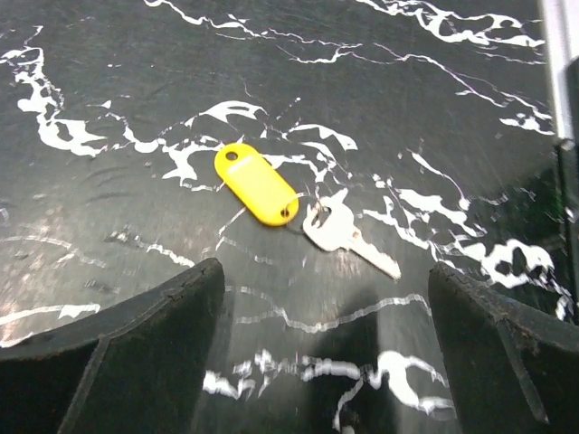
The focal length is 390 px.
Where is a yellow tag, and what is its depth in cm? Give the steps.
Pixel: (246, 172)
Edges: (223, 148), (290, 220)
Span in pixels = √((290 − 223)² + (220 − 148)²) = 98 px
Physical span ≈ 4.9 cm
Distance from the camera = focal length × physical span ÷ span in pixels = 390 × 4.9 ÷ 98 = 19.5 cm
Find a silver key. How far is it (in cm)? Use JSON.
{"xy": [334, 235], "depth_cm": 19.0}
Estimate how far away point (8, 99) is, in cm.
17.6
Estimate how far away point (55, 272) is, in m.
0.159
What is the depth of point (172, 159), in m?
0.185
